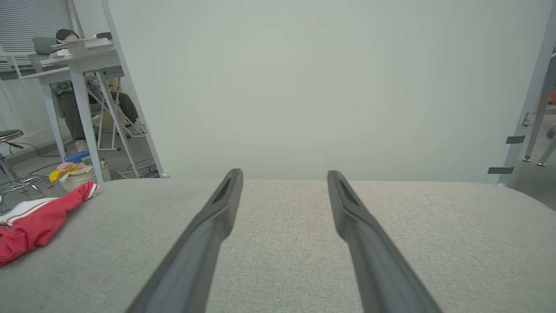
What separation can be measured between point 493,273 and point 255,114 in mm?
614

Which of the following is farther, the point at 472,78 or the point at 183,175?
the point at 183,175

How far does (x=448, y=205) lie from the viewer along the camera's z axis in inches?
14.02

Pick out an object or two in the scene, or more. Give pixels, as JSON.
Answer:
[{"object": "garment", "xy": [34, 218]}]

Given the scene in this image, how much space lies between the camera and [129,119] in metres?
2.630

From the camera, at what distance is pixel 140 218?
0.397 metres

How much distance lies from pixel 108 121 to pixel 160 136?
2.130m

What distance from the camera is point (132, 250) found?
12.65 inches

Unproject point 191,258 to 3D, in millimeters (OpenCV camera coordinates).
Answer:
(-27, 32, 66)

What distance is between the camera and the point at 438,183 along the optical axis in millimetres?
444

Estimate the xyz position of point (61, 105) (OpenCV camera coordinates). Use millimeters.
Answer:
(-2074, -482, 1975)

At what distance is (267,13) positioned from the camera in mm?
557

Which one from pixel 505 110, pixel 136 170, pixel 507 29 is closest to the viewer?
pixel 507 29

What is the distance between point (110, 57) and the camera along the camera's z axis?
2.941 feet

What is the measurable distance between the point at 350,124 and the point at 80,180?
5.237 feet

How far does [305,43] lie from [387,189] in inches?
16.45

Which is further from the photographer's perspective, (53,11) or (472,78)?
(53,11)

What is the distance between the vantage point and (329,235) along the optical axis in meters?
0.313
